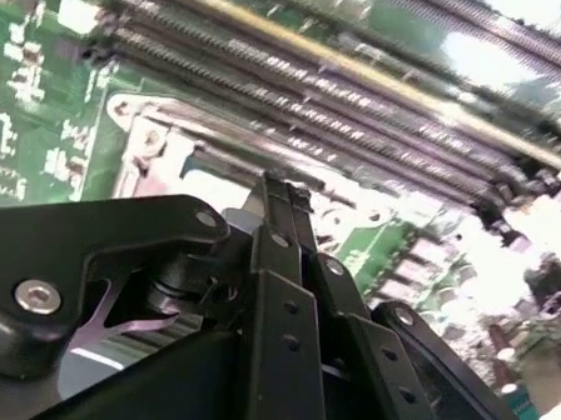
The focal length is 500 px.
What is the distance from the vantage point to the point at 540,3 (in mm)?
141

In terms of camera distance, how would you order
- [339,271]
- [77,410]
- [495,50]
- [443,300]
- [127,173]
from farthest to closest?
[443,300] > [127,173] > [495,50] > [339,271] > [77,410]

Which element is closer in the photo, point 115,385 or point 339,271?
point 115,385

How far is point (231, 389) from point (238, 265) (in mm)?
42

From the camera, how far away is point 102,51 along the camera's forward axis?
0.468ft

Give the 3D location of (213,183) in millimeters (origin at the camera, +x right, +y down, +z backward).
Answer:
(-23, -9, -168)

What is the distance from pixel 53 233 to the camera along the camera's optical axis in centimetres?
8.2

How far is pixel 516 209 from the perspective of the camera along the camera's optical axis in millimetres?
161

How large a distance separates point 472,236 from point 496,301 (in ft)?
0.11

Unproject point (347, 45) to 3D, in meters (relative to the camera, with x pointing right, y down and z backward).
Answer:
(0.019, -0.048, -0.149)

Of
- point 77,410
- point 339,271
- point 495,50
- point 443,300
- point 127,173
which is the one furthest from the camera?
point 443,300

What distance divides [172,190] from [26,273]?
0.335ft

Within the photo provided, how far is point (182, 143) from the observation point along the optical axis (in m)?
0.16

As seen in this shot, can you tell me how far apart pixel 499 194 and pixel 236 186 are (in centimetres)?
8.6

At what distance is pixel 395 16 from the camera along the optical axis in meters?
0.14

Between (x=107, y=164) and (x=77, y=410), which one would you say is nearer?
(x=77, y=410)

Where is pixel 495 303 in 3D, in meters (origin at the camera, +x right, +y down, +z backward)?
(0.083, 0.036, -0.198)

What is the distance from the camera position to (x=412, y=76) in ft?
0.50

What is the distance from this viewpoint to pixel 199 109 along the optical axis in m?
0.16

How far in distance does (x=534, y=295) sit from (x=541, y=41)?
97 mm

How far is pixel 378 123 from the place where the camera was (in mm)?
160

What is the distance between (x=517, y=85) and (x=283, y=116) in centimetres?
6.9

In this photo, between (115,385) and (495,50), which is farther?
(495,50)
